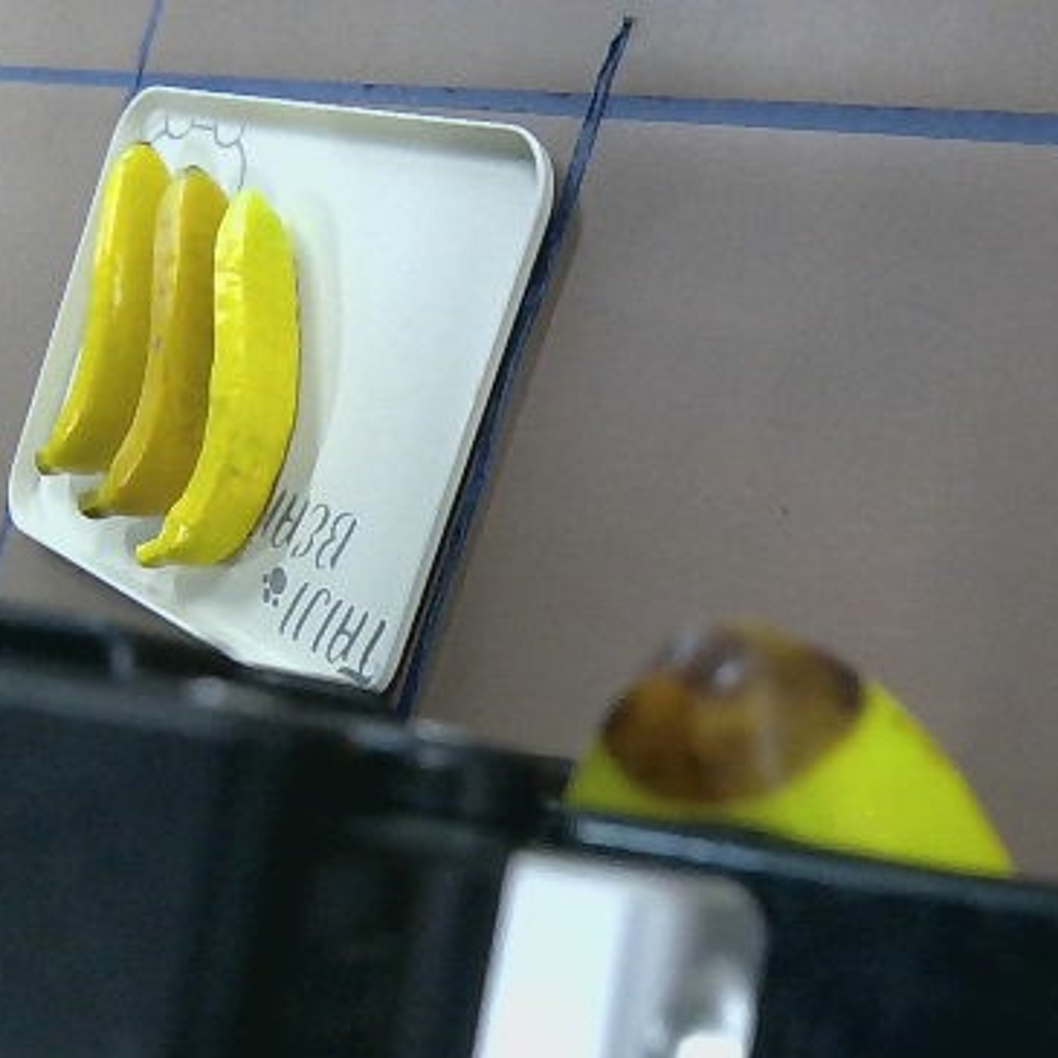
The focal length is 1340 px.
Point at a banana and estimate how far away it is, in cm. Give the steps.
Position in the image: (108, 369)
Edges: (77, 470), (155, 152)
Size in the image = √((155 − 77)² + (470 − 152)²) = 327 px
True size ≈ 17.9 cm
Depth = focal length × true size ÷ size in the image = 1340 × 17.9 ÷ 327 = 73.4 cm
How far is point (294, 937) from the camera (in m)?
0.048
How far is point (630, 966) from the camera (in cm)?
6.0
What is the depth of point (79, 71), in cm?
84.7
